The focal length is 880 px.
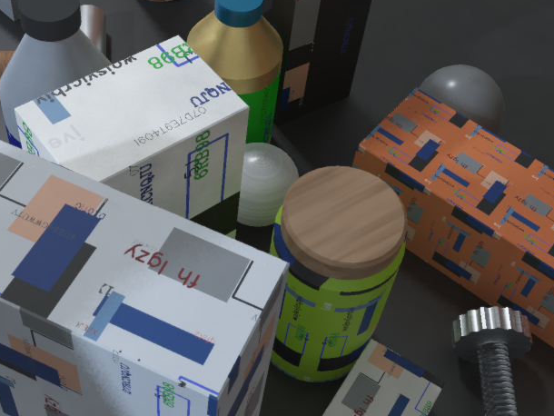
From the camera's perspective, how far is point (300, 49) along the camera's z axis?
0.607 meters

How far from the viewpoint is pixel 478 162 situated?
0.573m

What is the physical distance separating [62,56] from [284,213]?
139 mm

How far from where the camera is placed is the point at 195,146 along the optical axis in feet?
1.418

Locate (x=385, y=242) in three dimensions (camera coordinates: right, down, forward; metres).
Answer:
(0.055, 0.018, 0.447)

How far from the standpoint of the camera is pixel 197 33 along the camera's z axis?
56.6cm

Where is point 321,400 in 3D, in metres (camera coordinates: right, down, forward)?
(0.027, 0.117, 0.536)

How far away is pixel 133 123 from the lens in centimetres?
42.4

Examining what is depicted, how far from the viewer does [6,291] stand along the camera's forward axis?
0.974 ft

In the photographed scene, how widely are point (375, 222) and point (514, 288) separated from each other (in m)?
0.153

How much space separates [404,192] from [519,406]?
0.496ft

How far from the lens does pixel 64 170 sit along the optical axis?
12.97 inches

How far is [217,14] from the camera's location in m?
0.546

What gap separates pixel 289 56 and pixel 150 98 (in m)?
0.193

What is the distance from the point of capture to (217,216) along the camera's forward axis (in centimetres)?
49.8

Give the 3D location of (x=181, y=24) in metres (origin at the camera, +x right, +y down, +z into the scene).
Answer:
(-0.079, -0.150, 0.721)

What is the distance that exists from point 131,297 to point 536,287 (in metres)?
0.326
